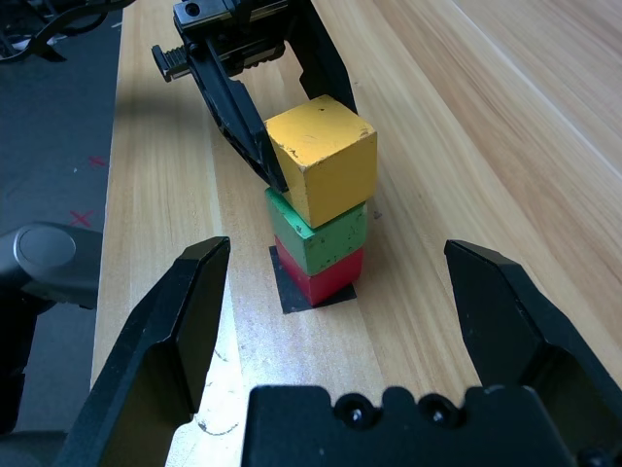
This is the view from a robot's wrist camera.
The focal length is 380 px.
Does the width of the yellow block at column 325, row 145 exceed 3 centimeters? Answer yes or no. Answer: yes
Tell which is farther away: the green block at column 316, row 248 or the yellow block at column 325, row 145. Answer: My answer is the green block.
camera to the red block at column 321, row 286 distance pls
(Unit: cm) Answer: Its depth is about 23.4 centimeters.
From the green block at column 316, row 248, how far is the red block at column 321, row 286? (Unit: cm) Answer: approx 4.2 centimeters
